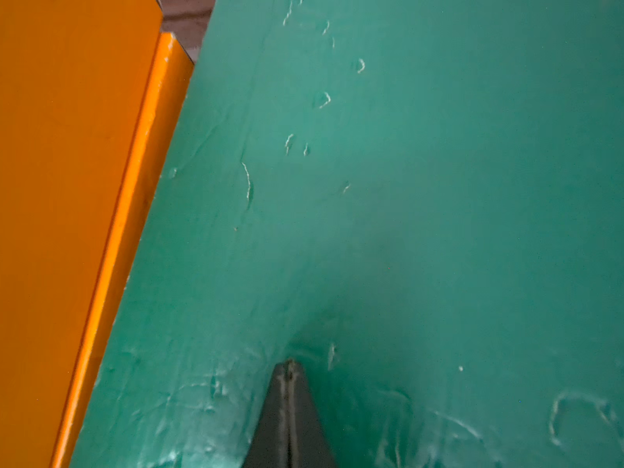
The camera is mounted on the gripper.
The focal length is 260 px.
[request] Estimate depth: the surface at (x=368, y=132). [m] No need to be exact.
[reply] That's 0.12 m.
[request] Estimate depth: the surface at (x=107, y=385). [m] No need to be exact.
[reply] That's 0.10 m.
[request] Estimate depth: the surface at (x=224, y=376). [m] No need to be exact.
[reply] That's 0.10 m.
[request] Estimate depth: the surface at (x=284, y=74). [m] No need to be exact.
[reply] That's 0.13 m.
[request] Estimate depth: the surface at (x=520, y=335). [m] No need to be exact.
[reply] That's 0.10 m.
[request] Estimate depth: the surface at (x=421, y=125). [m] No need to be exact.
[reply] That's 0.12 m.
